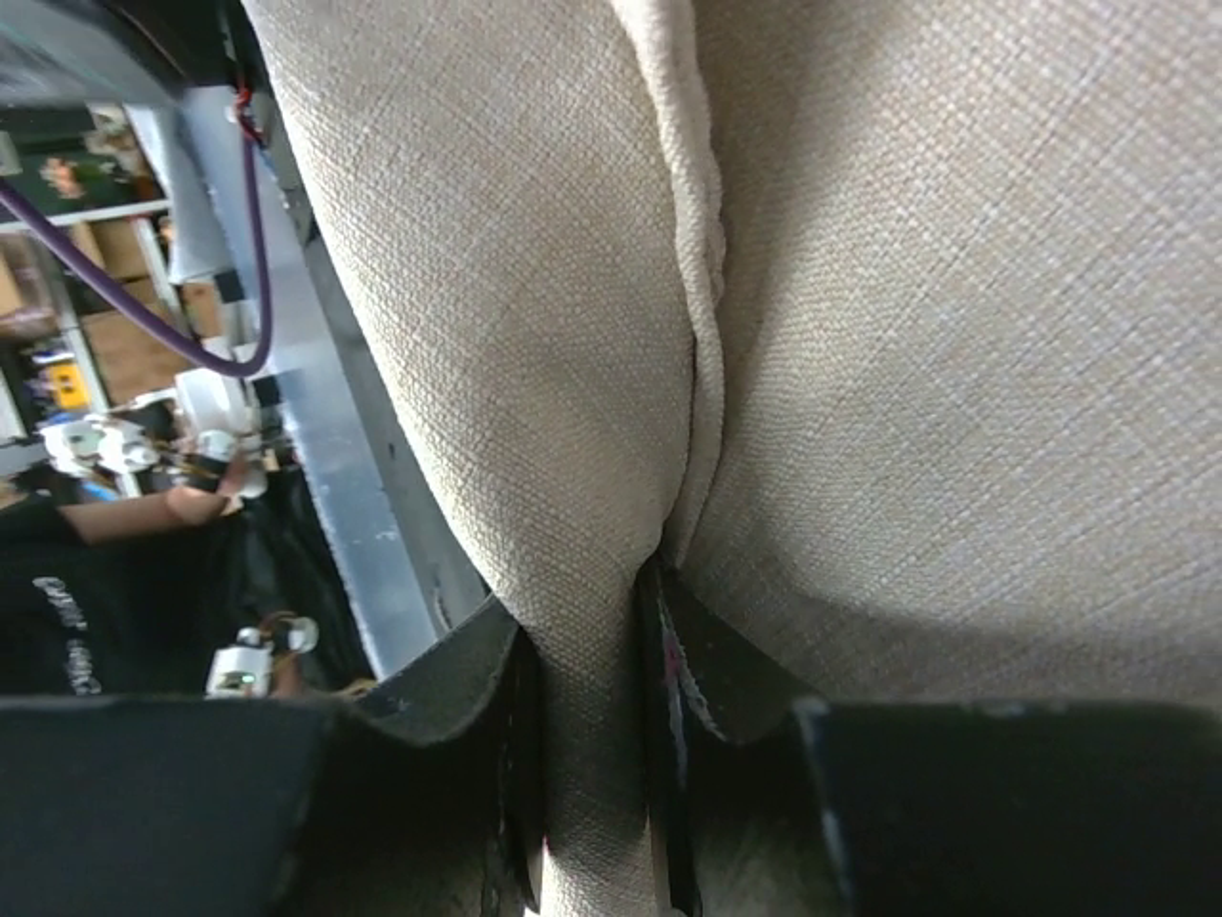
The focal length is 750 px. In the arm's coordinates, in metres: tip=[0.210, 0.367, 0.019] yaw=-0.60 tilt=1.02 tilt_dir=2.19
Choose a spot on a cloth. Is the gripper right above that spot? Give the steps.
Cloth: pixel (919, 449)
Going straight down, the gripper lands at: (647, 543)
Error right in the image ≈ 0.055 m
Error up in the image ≈ 0.051 m
Image right, in the arm's axes = (cos(yaw), sin(yaw)) = (cos(-0.60), sin(-0.60)) = (0.825, -0.565)
Image up, in the arm's axes = (-sin(yaw), cos(yaw)) = (0.565, 0.825)
Move = error right * image right + error up * image up = 0.055 * (0.825, -0.565) + 0.051 * (0.565, 0.825) = (0.074, 0.011) m
Goal = tip + move = (0.210, 0.367) + (0.074, 0.011) = (0.284, 0.378) m
Distance to move = sqrt(0.074^2 + 0.011^2) = 0.075 m
Lined up (within 0.02 m)? 0.075 >= 0.02, so no
